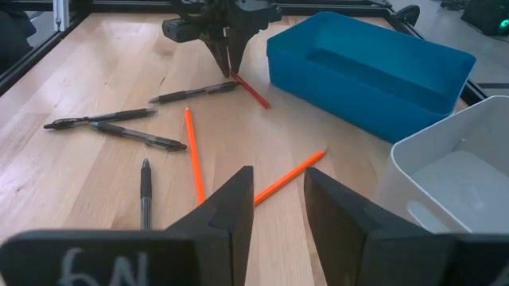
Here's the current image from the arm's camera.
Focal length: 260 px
<question>Quick check: fingertips to the orange pencil at <271, 190>, along the approach axis, how far? A rough figure will do.</question>
<answer>approximately 6 inches</answer>
<question>How far does the hand have to reach forward to get level with the blue tray at <377, 75>? A rough figure will do.</question>
<answer>approximately 14 inches</answer>
<question>Across and up/down, how far is the blue tray at <377, 75> from where the TCP is pointing? A rough figure will do.</question>
<answer>right 8 inches, up 0 inches</answer>
